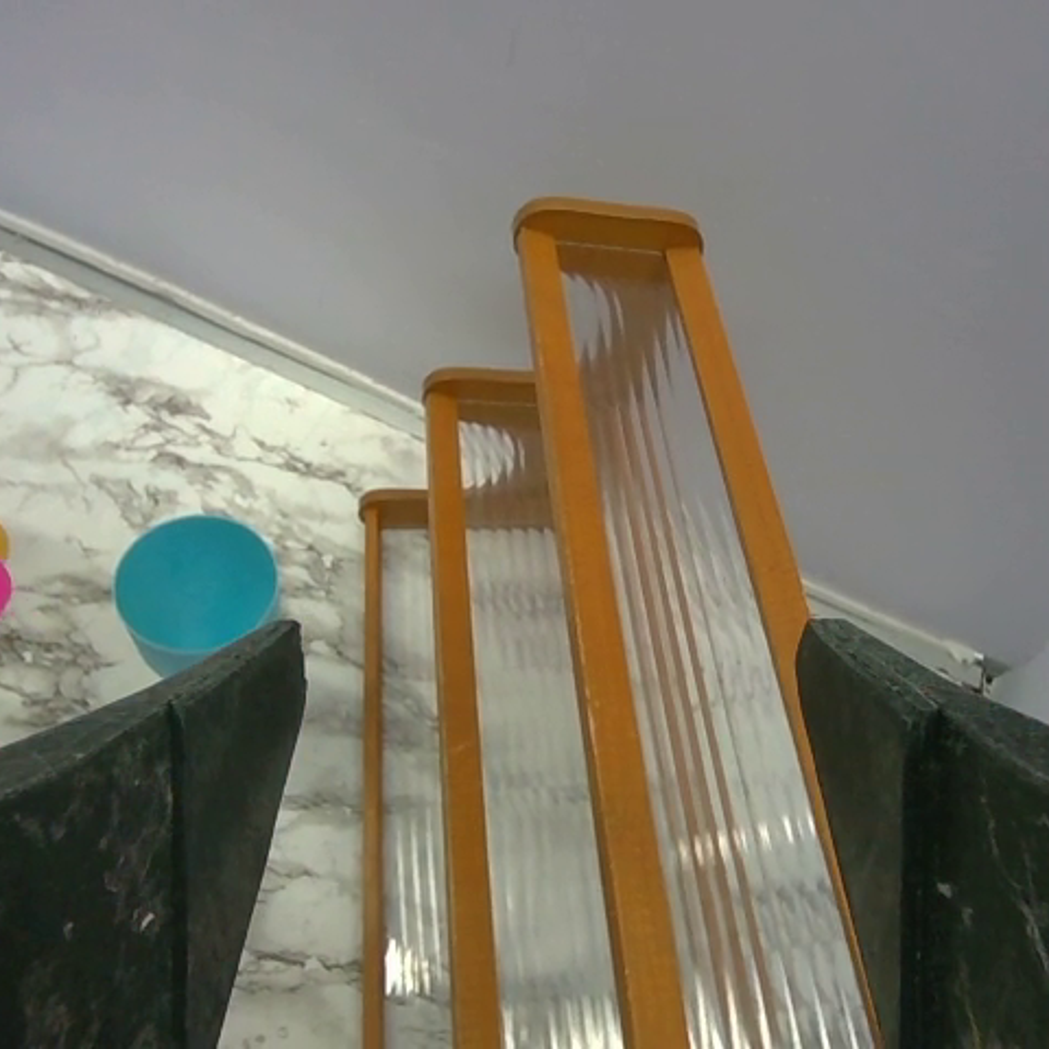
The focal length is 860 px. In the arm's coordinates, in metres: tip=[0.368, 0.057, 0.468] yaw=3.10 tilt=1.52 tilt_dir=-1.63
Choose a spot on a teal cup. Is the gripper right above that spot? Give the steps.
Teal cup: at (197, 584)
Spot straight below the gripper: (415, 1010)
Gap right in the picture ~ -0.151 m
Gap up in the picture ~ 0.201 m
Picture right, in the arm's axes = (cos(yaw), sin(yaw)) = (cos(3.10), sin(3.10)) = (-0.999, 0.042)
Picture up, in the arm's axes = (-sin(yaw), cos(yaw)) = (-0.042, -0.999)
Move = gap right * picture right + gap up * picture up = -0.151 * (-0.999, 0.042) + 0.201 * (-0.042, -0.999) = (0.142, -0.207) m
Goal = tip + move = (0.368, 0.057) + (0.142, -0.207) = (0.510, -0.150) m
Distance to move = sqrt(0.142**2 + (-0.207)**2) = 0.251 m
Lined up (within 0.02 m)? 0.251 >= 0.02, so no
